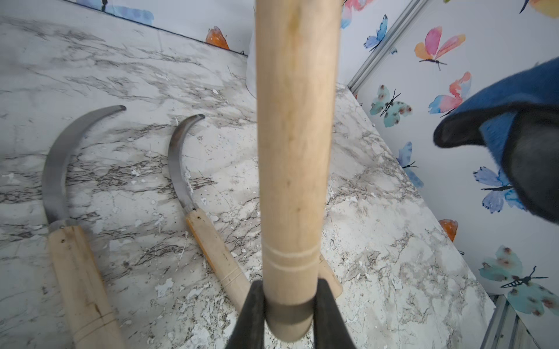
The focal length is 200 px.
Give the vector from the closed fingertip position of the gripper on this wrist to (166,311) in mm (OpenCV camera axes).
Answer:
(-107, 66, 86)

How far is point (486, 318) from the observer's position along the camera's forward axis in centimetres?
40.4

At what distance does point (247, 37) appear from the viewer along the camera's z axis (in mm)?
488

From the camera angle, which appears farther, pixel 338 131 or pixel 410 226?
pixel 338 131

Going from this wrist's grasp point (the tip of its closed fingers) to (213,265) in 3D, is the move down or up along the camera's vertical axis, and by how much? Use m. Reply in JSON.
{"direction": "down", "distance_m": 0.035}

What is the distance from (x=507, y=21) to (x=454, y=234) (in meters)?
0.49

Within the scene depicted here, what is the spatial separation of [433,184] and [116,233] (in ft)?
2.39

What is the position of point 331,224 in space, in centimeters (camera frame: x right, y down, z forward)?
(8.4, 7.5, 33.4)

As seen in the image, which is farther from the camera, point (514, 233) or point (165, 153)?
point (514, 233)

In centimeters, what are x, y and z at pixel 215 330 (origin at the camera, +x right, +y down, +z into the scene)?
(-6.5, 14.0, 19.1)

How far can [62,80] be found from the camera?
0.24m

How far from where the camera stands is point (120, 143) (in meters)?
0.24

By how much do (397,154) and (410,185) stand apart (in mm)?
139

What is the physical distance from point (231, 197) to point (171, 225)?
8.0 cm

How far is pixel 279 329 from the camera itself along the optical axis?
7.7 centimetres

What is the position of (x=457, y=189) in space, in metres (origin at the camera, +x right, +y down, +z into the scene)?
(0.484, 0.030, 0.543)

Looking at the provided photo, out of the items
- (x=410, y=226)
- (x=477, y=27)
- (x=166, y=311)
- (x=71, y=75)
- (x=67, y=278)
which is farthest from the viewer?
(x=477, y=27)

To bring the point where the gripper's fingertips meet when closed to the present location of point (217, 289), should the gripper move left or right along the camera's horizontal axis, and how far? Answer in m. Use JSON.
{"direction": "left", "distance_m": 0.070}

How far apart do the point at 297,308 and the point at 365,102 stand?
78.5 centimetres

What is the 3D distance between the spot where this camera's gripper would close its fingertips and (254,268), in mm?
156

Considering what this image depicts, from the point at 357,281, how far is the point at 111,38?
0.53 metres

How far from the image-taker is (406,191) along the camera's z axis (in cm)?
52.4

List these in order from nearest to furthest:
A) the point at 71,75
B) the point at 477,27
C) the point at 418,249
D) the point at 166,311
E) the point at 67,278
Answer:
the point at 67,278, the point at 166,311, the point at 71,75, the point at 418,249, the point at 477,27

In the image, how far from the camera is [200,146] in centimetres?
29.0

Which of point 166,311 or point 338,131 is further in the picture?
point 338,131

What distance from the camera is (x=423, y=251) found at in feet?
1.38

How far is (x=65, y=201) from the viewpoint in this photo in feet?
0.61
